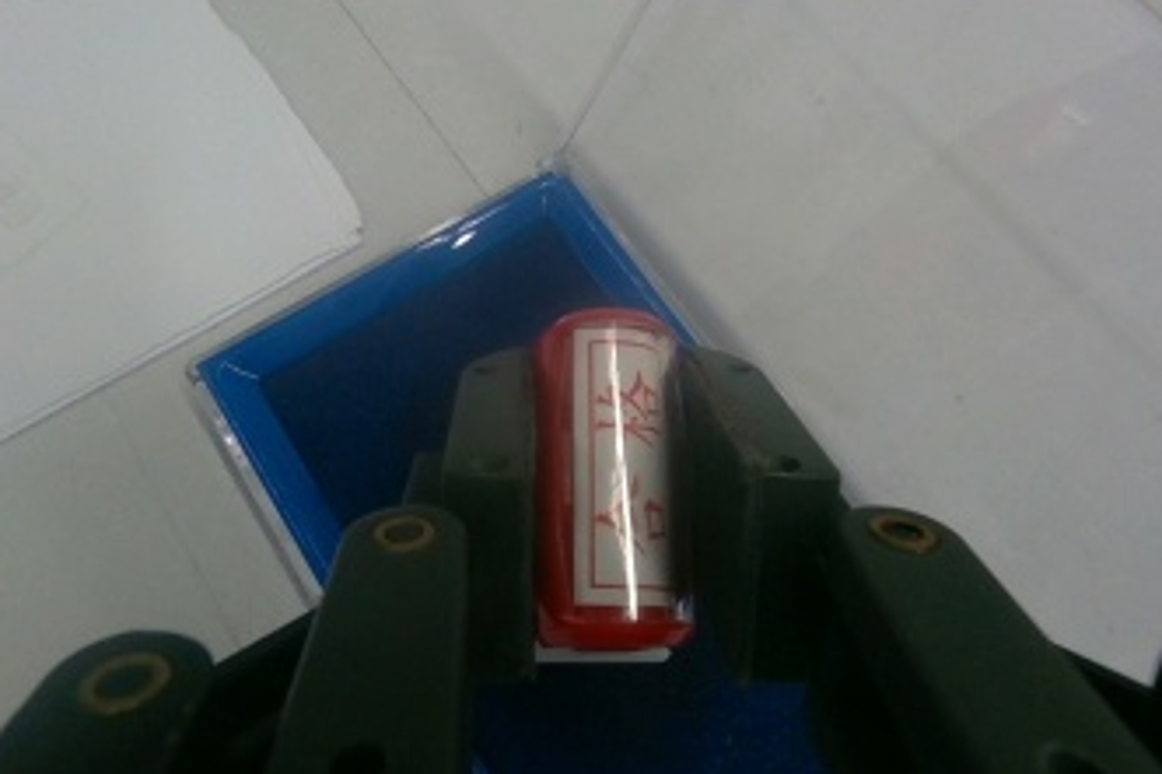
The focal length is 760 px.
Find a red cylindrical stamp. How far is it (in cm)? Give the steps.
Location: (614, 604)
Edge pixels: (607, 309), (616, 649)
Size in the image = √((616 - 607)² + (649 - 309)²) = 340 px
True size ≈ 3.8 cm
Depth = focal length · true size / size in the image = 760 · 3.8 / 340 = 8.5 cm
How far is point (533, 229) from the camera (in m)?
0.156
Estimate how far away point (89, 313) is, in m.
0.158
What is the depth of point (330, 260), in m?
0.166
